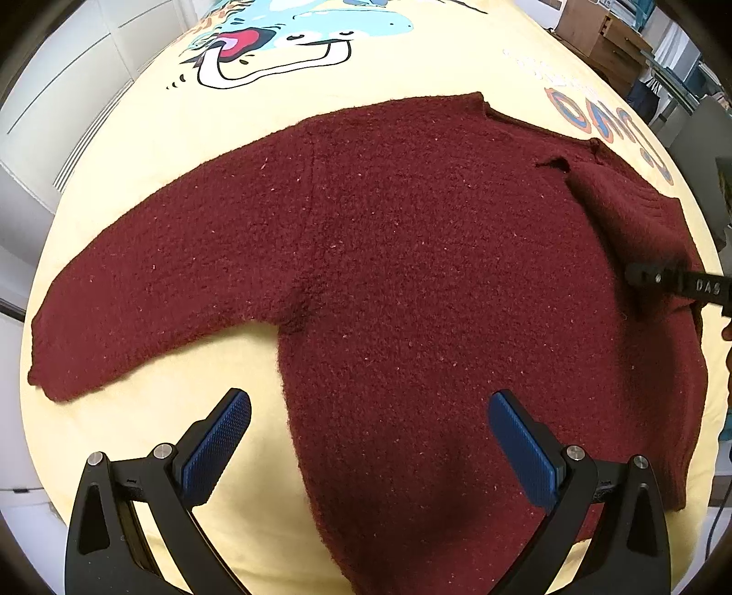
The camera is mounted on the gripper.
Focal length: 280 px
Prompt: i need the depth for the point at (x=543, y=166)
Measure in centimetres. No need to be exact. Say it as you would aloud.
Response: twenty-one centimetres

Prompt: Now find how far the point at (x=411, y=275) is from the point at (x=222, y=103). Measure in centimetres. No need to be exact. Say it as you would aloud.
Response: thirty-one centimetres

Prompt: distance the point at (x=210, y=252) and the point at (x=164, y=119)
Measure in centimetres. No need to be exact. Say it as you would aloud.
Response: twenty-eight centimetres

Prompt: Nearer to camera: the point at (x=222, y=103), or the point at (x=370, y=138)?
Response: the point at (x=370, y=138)

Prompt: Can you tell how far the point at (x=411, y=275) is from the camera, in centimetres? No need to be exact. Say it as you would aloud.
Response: eighteen centimetres

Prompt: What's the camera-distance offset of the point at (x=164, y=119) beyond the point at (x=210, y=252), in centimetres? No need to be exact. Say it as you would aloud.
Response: seven centimetres

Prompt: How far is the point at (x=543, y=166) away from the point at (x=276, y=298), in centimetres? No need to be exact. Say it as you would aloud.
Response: twenty-six centimetres

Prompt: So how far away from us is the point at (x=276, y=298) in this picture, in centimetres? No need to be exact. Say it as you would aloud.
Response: sixteen centimetres

